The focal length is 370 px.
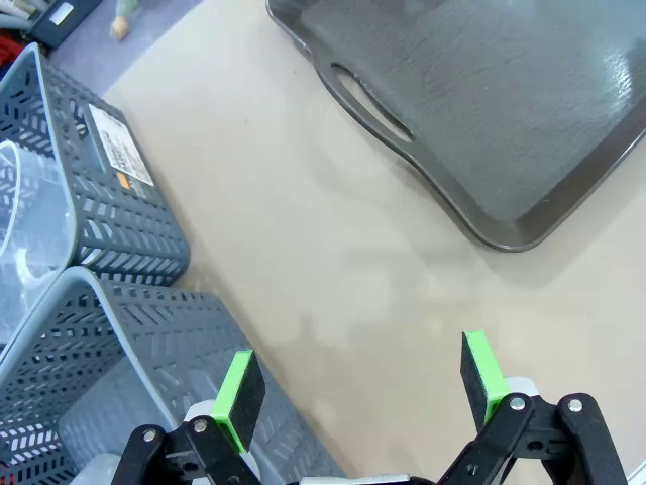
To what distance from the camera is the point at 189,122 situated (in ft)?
0.966

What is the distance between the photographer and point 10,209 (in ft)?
0.779

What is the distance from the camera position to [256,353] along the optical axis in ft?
0.853

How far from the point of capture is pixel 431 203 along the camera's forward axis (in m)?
0.241

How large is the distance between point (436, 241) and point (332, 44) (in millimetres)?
176

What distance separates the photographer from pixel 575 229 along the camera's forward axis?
215 mm

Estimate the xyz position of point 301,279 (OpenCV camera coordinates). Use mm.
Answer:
(-17, 22, 257)

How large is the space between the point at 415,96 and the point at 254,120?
126 mm

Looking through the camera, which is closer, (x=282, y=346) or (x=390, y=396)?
(x=390, y=396)

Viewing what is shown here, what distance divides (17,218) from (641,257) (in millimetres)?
446

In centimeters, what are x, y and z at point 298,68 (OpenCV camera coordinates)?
(-2.2, -14.7, 27.4)

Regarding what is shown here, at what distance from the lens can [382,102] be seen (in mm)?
250

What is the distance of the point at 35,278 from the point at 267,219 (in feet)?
0.604

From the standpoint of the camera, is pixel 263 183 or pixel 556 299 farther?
pixel 263 183

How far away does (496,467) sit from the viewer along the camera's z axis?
0.066 metres

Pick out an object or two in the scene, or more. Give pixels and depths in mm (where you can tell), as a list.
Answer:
- grey basket (121, 217): 205 mm
- clear plastic vessel (25, 227)

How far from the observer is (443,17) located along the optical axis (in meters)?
0.245
